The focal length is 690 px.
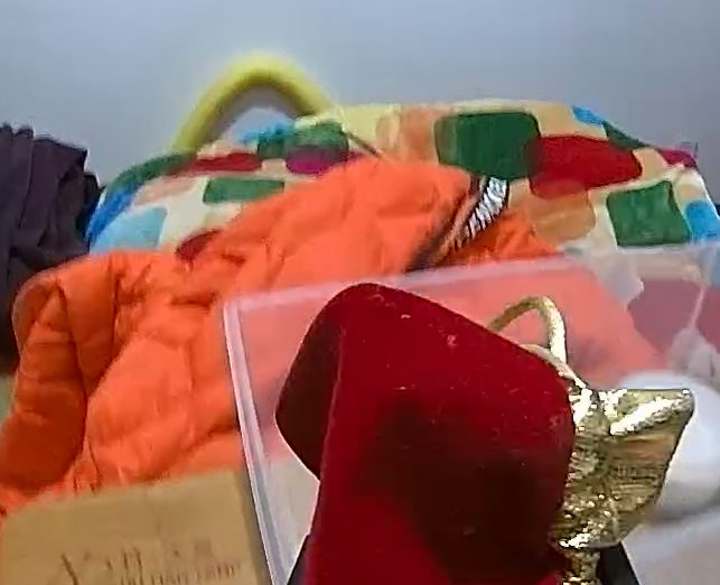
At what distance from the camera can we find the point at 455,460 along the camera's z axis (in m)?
0.083

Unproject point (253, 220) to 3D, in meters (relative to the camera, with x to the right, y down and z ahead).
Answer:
(-0.071, -0.049, 0.454)

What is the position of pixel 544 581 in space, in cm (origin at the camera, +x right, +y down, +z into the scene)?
(2.5, 3.9, 8.6)

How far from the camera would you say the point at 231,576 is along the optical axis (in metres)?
0.255

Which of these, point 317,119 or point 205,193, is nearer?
point 205,193

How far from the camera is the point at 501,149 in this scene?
98.6 cm

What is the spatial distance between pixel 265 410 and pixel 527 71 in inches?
68.81

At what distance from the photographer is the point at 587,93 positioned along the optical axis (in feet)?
6.214

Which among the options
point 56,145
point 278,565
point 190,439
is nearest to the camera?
point 278,565

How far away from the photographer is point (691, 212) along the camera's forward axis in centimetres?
79.2

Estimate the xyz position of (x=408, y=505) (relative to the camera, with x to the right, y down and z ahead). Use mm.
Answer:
(6, 26, 82)

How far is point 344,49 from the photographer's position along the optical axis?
1.740 meters

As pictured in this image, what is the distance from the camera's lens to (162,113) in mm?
1736

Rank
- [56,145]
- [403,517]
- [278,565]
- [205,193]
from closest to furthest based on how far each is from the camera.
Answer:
[403,517], [278,565], [205,193], [56,145]

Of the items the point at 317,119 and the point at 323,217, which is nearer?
the point at 323,217

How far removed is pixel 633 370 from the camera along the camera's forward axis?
35.5cm

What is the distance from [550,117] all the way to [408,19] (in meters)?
0.845

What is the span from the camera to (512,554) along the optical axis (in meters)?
0.085

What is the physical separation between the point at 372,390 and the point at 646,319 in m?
0.297

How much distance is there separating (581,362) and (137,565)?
0.238 meters

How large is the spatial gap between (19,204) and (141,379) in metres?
0.670

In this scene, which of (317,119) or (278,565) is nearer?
(278,565)

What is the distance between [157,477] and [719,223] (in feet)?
2.444
